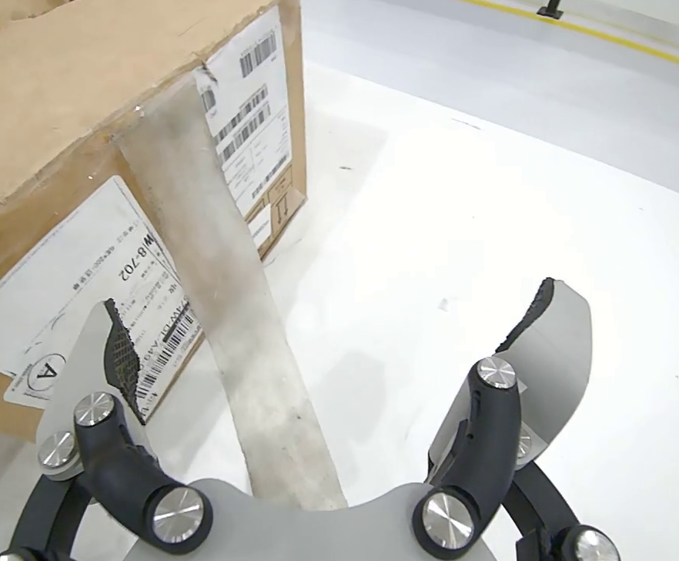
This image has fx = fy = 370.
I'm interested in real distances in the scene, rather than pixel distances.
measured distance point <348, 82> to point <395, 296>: 0.294 meters
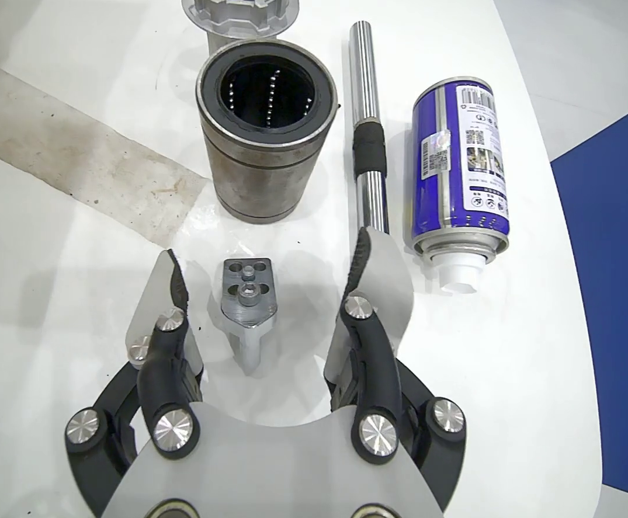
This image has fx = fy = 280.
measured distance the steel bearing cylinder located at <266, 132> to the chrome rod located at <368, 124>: 0.091 meters
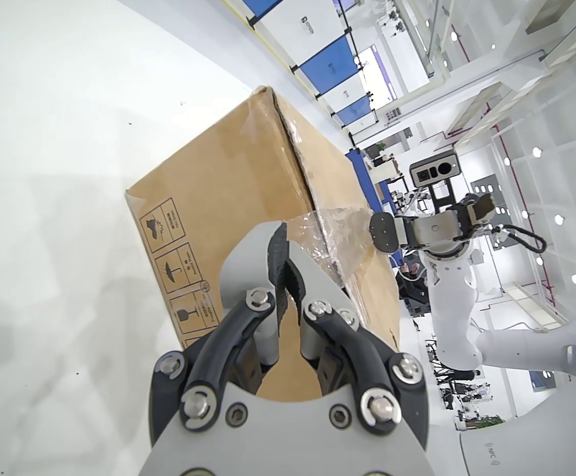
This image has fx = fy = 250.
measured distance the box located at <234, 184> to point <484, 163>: 8.866 meters
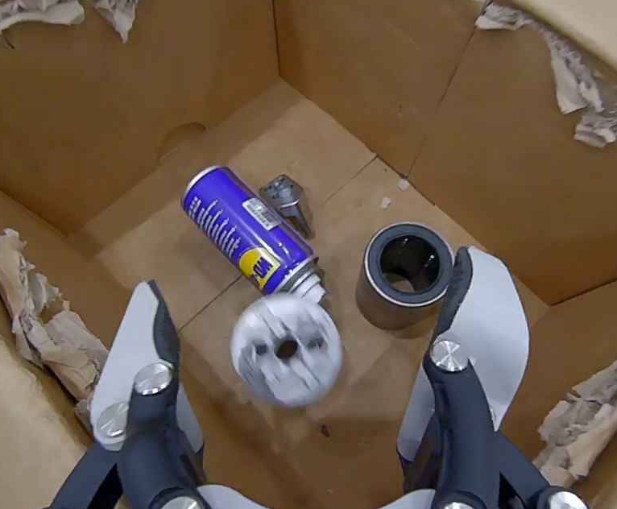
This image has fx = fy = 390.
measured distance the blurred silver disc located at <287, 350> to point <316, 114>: 0.454 meters
